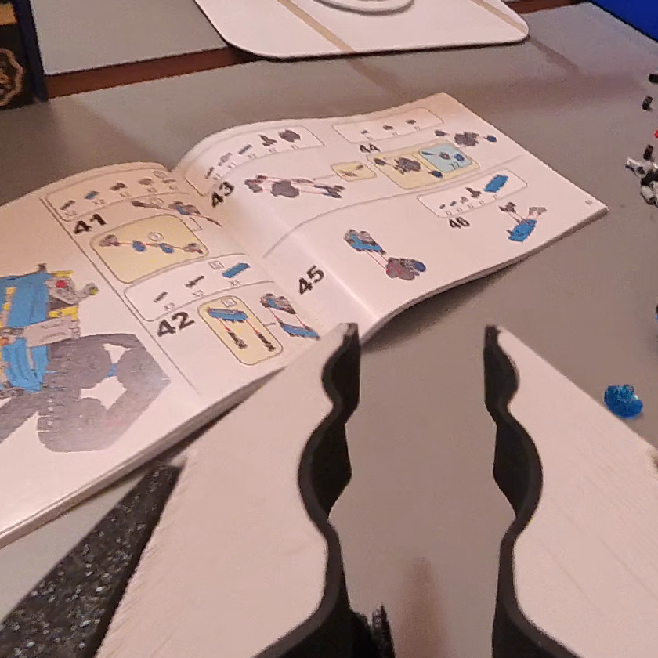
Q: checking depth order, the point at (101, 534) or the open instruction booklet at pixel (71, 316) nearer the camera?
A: The point at (101, 534).
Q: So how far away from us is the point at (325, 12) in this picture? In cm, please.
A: Roughly 44.1 centimetres.
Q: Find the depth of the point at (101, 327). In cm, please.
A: Roughly 23.6 centimetres.
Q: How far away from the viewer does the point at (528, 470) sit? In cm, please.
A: Roughly 9.3 centimetres.
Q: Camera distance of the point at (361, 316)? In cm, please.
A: Roughly 24.9 centimetres.
